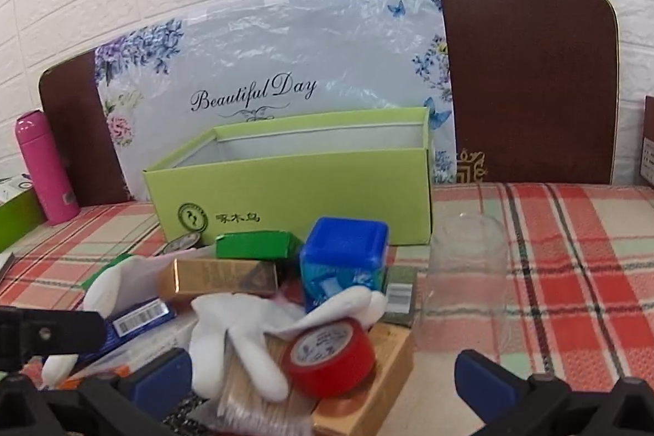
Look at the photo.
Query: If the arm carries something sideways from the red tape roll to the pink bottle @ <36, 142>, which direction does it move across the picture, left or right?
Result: Left
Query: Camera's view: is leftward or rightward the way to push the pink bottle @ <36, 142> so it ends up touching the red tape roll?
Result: Rightward
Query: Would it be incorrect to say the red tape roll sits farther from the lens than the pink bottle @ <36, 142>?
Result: Yes
